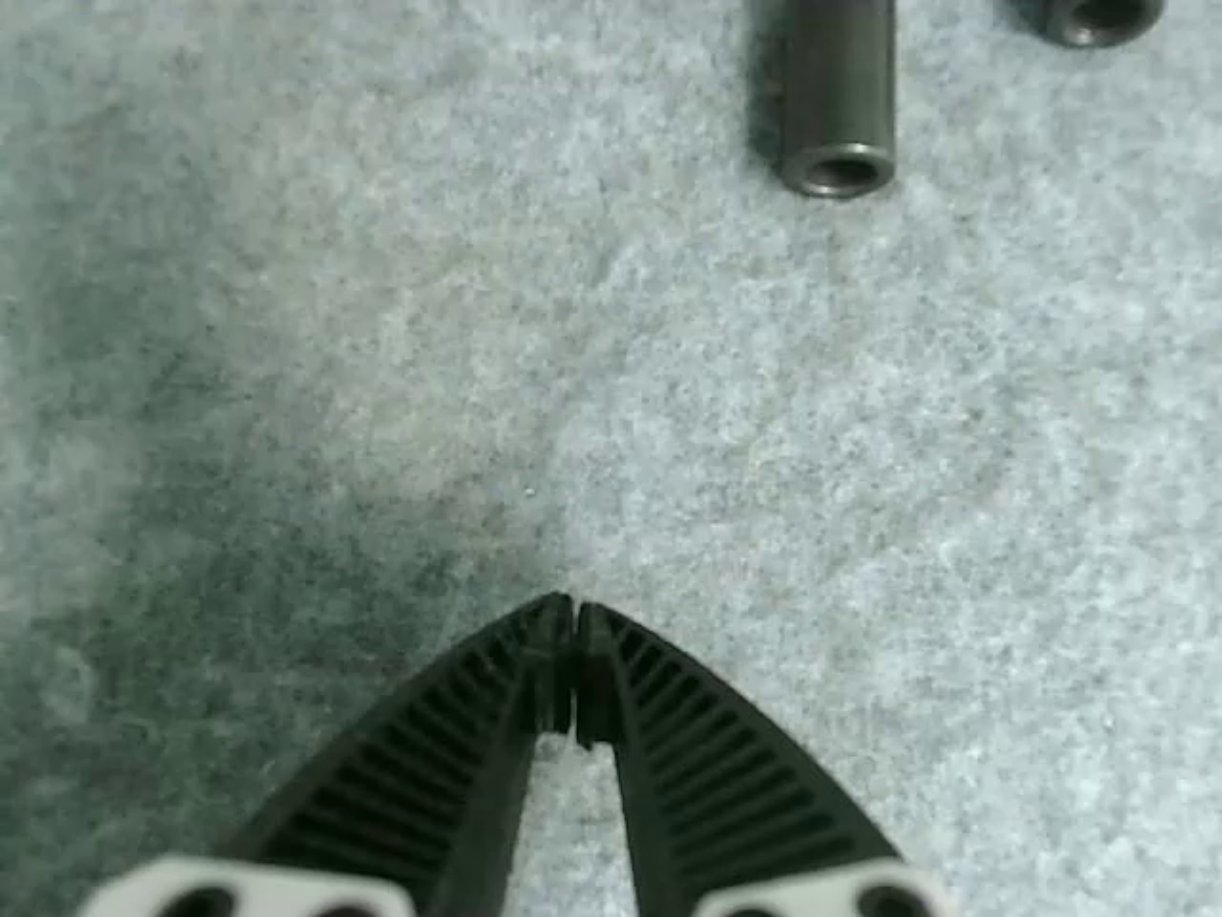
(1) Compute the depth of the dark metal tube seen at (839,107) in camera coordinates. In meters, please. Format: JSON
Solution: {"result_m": 0.132}
